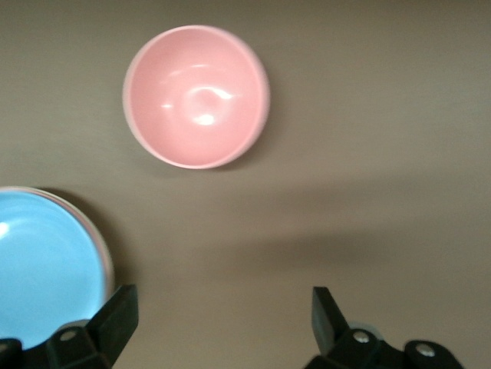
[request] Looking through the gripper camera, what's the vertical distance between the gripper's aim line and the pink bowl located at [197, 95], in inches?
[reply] 5.5 up
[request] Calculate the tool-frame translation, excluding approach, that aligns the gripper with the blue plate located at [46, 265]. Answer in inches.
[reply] 8.8 to the left; 2.2 down
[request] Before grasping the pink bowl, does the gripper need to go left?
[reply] Yes.
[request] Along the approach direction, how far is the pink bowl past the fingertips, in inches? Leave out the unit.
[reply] 7.2
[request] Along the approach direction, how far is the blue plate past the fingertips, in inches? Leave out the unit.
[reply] 7.0
